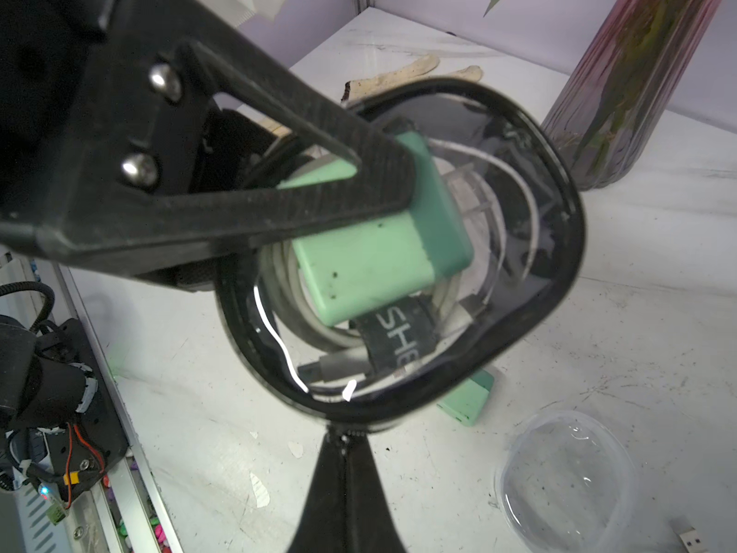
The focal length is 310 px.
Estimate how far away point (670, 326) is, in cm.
28.8
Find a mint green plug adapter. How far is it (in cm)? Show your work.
Pixel: (367, 262)
Edges: (299, 265), (450, 194)
Apparent size = √((450 − 299)² + (265 − 194)²) = 167 px
Real size ≈ 4.5 cm
Distance from the camera = focal length × real size ÷ apparent size = 310 × 4.5 ÷ 167 = 8.4 cm
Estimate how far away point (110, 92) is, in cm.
6.6
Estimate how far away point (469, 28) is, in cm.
54.0
